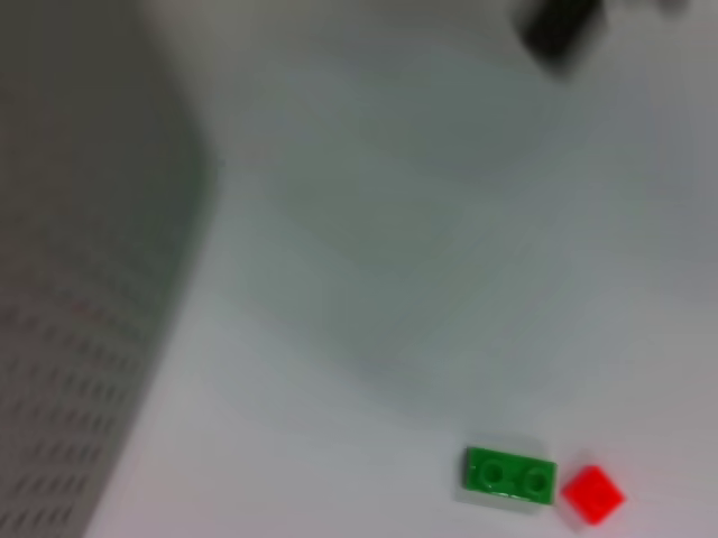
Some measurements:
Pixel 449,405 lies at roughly 26 cm from the camera.
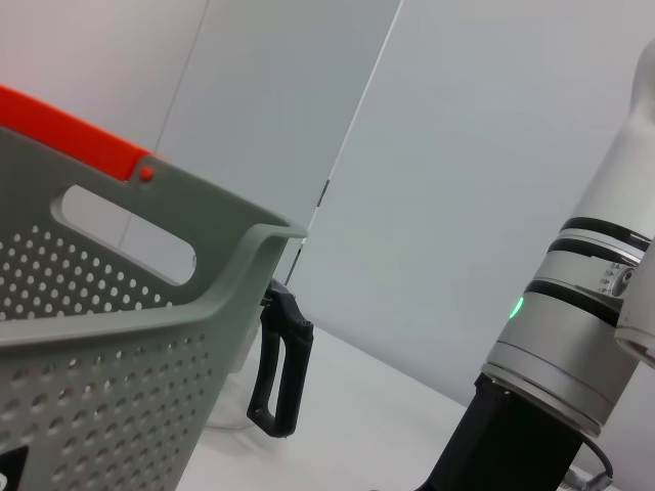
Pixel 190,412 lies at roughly 28 cm from the camera.
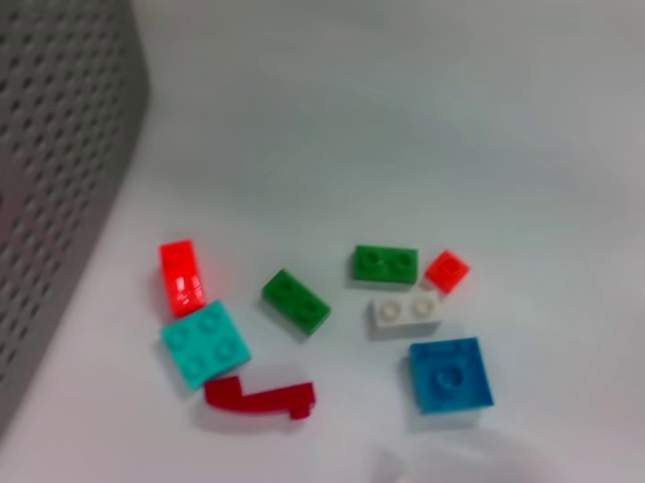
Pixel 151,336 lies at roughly 29 cm from the camera.
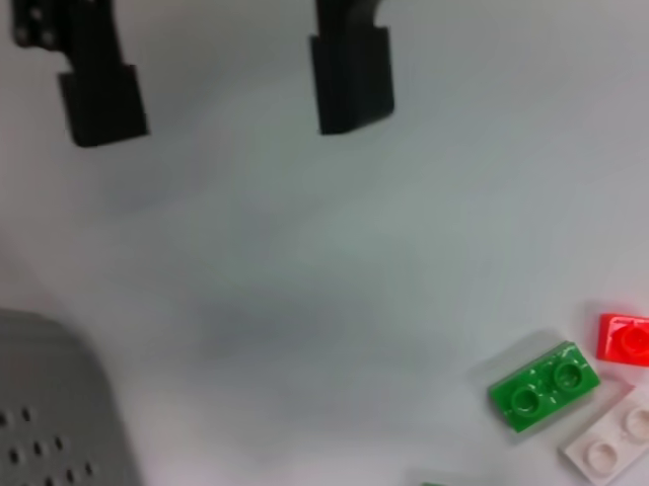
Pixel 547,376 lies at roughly 20 cm from the camera.
